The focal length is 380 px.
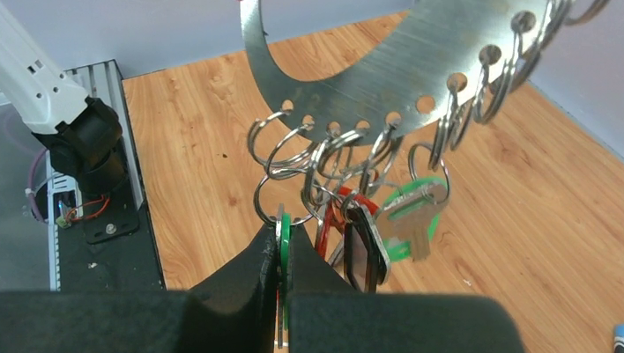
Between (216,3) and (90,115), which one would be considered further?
(216,3)

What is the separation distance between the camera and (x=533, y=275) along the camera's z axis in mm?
493

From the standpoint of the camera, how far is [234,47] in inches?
32.52

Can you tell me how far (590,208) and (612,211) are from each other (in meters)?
0.030

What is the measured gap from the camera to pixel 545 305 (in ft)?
1.542

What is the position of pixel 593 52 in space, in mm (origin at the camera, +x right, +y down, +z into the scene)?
(457, -202, 623)

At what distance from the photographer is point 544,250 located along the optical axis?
1.689ft

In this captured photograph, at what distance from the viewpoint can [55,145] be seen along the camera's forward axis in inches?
17.03

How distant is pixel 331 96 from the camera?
3.88 inches

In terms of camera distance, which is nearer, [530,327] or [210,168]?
[530,327]

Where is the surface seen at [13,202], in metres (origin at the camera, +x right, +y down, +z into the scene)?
(-0.438, 0.037, 0.538)

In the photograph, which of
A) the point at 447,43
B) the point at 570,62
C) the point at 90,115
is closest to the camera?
the point at 447,43

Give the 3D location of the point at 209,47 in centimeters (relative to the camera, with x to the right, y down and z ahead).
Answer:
(-21.9, -27.6, 79.9)

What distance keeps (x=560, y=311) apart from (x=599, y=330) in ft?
0.143

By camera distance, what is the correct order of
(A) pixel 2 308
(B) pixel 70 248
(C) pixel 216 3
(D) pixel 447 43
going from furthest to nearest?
(C) pixel 216 3 → (B) pixel 70 248 → (D) pixel 447 43 → (A) pixel 2 308

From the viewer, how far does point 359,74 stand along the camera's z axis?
0.094 metres

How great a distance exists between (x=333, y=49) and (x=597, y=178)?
509 millimetres

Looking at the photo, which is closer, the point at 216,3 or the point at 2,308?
the point at 2,308

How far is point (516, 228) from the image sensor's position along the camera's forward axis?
1.751 feet

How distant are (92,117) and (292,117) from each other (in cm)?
43.0

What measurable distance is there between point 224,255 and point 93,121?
0.231 meters

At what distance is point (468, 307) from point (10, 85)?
0.485 m

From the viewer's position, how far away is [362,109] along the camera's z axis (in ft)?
0.313
